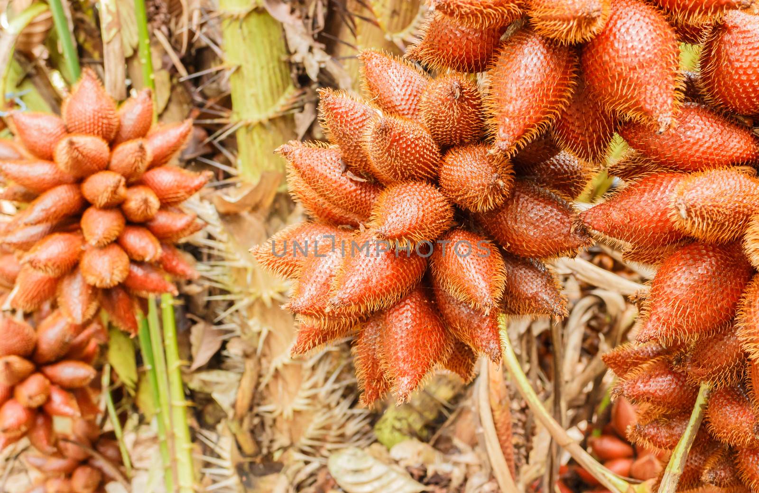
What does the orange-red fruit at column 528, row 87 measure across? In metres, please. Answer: 0.039
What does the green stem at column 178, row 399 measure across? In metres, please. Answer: 0.013
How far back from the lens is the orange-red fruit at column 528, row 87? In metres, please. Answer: 0.344
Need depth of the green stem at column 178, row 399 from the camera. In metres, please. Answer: 0.697
